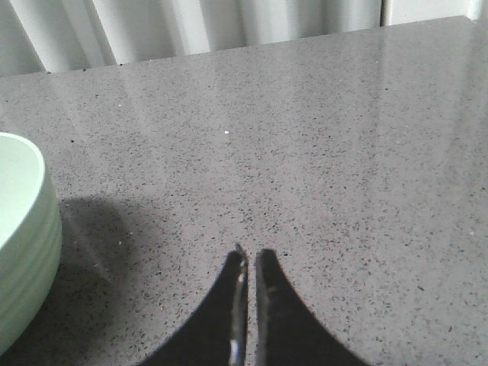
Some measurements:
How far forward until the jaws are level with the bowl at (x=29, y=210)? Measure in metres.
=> About 0.082 m, forward only.
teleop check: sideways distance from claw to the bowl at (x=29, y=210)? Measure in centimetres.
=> Roughly 11.4 cm to the left for the bowl at (x=29, y=210).
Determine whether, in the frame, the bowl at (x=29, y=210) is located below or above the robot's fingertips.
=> In the frame, the bowl at (x=29, y=210) is above the robot's fingertips.
